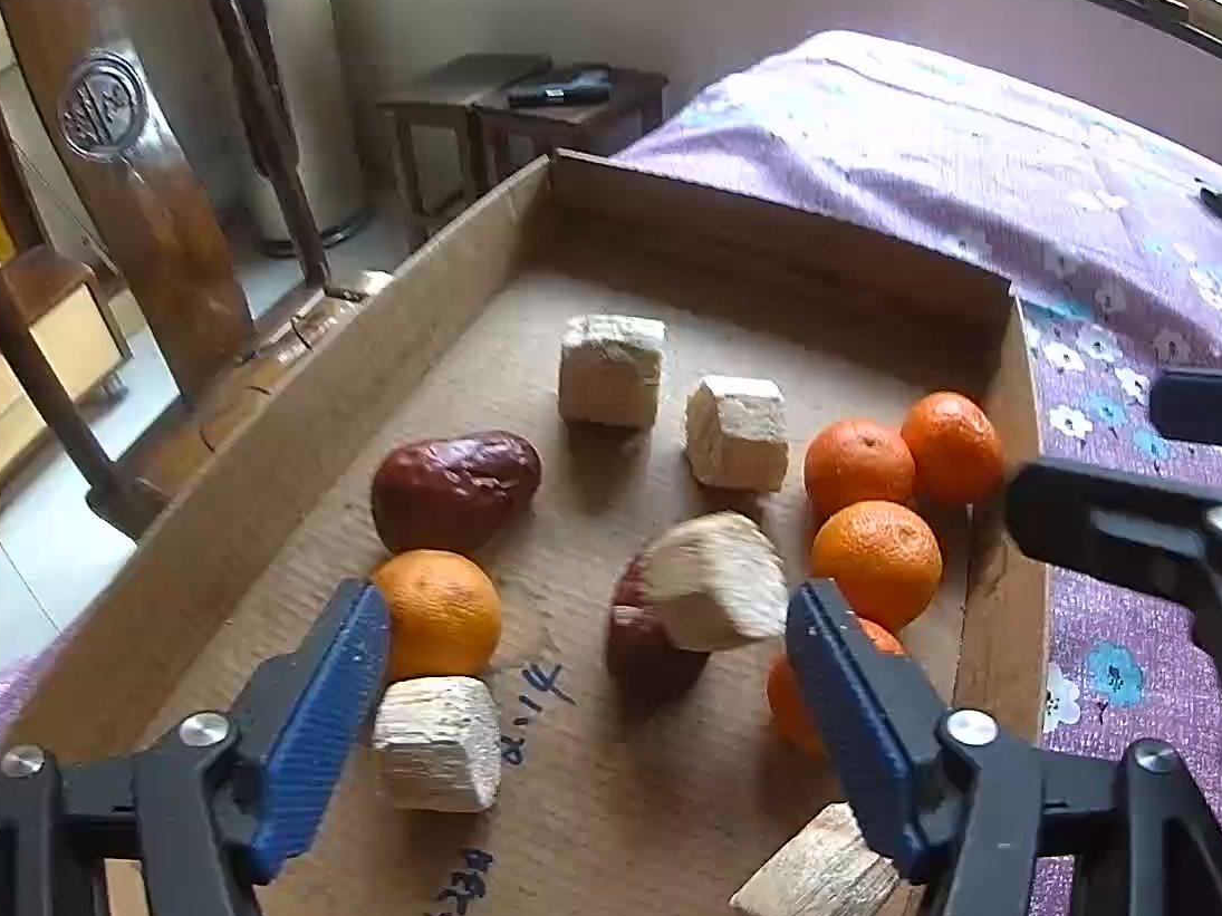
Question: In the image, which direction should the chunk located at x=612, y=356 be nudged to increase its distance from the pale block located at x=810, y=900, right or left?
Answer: left

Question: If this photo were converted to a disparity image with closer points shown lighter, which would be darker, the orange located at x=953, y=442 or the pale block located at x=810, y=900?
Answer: the orange

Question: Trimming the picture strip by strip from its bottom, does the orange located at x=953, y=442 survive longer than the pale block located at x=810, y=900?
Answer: yes

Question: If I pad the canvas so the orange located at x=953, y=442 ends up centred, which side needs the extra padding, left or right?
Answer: right

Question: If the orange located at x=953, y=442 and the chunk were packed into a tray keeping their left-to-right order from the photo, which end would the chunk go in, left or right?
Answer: left

